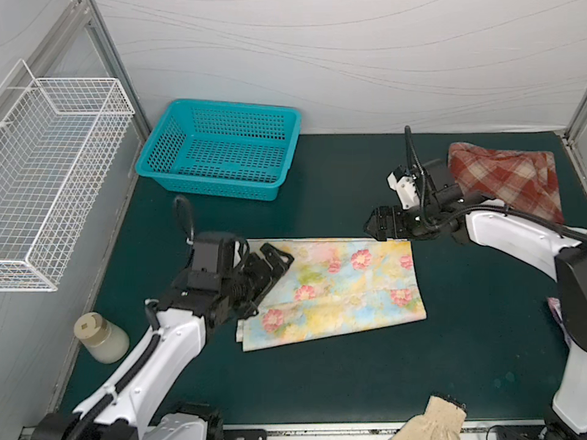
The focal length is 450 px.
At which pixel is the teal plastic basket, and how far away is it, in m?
(217, 149), 1.205 m
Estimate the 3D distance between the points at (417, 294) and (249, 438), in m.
0.406
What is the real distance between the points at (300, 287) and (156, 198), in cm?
44.5
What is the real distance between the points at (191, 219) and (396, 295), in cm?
45.3
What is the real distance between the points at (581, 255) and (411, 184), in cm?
32.5
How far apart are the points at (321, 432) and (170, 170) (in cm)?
71.2
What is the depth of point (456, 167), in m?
1.118
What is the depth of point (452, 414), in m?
0.789
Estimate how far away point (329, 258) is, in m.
0.981
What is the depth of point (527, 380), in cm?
83.4
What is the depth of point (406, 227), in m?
0.854
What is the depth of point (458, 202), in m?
0.724
